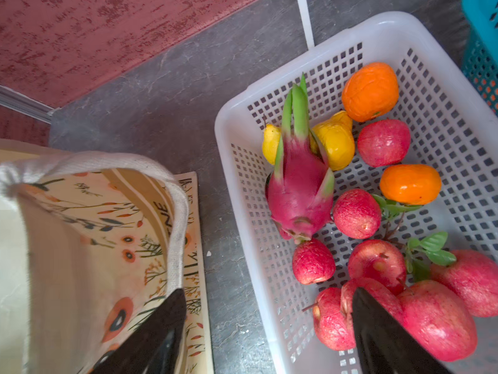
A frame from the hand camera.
- Distance check: which is farther from the gripper's fingertips, the orange fruit at (370,94) or the dragon fruit at (299,187)?
- the orange fruit
- In the wrist camera image, does the dragon fruit at (299,187) need to be moved right or left to be at the red apple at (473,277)?
- right
- Does moving the gripper forward 0.05 m result in the fingertips passing the red apple? (Y/N)
- N
- Tell me whether the red apple needs to go down or up in the image to reach the orange fruit at (370,94).
- up
